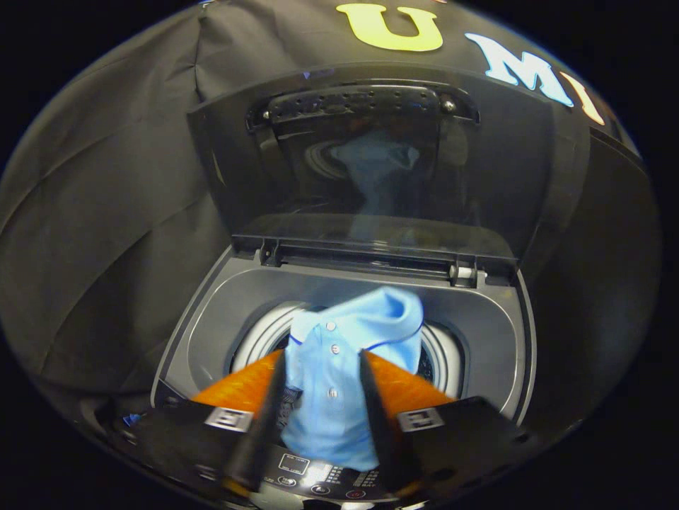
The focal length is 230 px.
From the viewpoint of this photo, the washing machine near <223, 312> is 263 millimeters away.
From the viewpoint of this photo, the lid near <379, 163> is 185 millimeters away.
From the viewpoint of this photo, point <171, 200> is 500 millimeters away.
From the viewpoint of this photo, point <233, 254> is 309 millimeters away.
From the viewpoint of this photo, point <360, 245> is 252 millimeters away.
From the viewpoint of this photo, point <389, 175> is 191 millimeters away.
